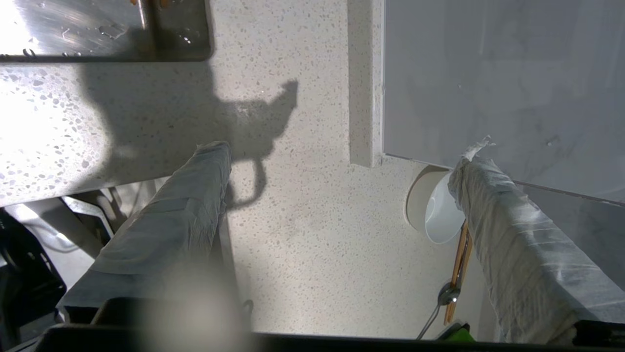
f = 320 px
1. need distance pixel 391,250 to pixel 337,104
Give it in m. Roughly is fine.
approx 0.24m
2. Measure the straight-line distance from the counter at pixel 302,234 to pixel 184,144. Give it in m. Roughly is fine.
I'd say 0.18m.
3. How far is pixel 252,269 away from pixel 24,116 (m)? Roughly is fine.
Just about 0.24m.
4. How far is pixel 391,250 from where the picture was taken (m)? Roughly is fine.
About 0.49m.
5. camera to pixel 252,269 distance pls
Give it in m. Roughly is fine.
I'd estimate 0.36m.
